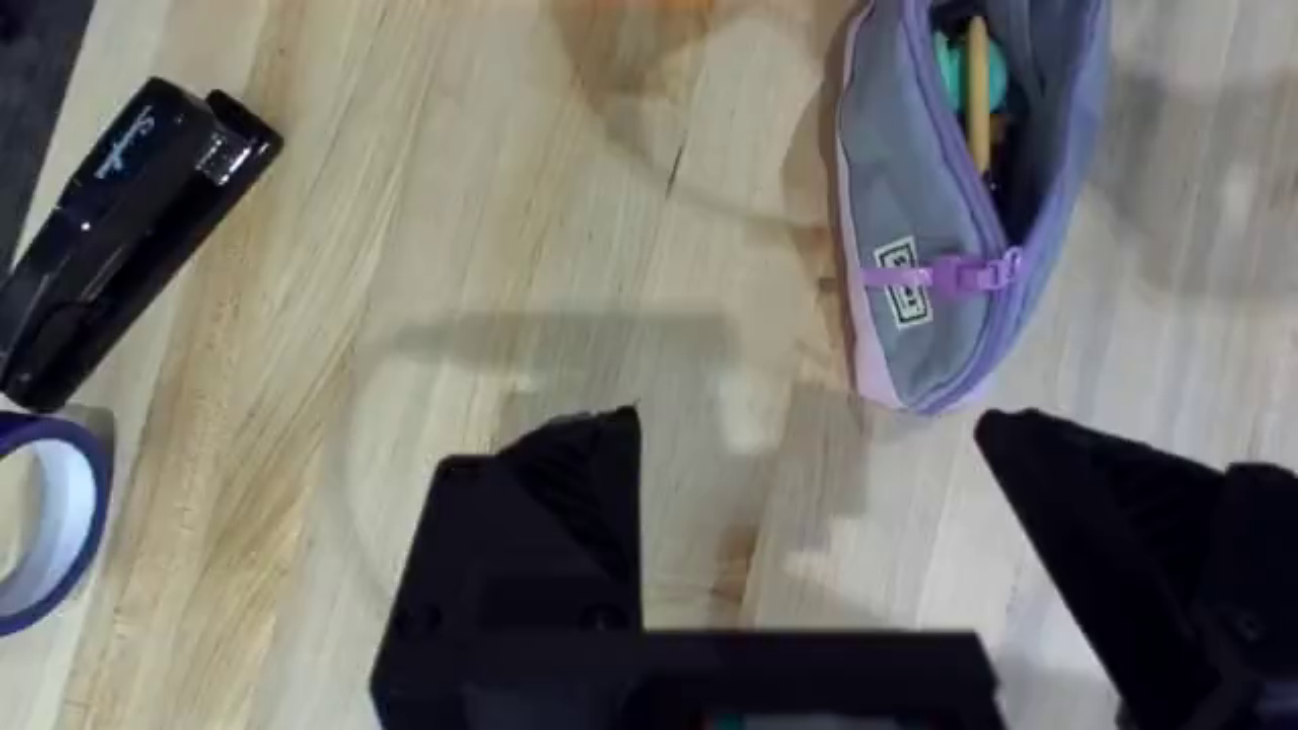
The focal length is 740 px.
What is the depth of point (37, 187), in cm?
38.0
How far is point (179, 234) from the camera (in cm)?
37.0
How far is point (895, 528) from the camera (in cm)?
38.9
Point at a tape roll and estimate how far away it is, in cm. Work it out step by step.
Pixel: (47, 520)
Edges: (55, 418), (55, 607)
Size in pixels = 607 - 418 = 189 px
Real size ≈ 9.1 cm
Distance = focal length * real size / size in pixels = 740 * 9.1 / 189 = 35.6 cm
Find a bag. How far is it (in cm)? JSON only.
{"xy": [954, 224], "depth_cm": 30.6}
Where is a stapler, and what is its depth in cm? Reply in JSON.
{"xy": [122, 224], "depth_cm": 34.1}
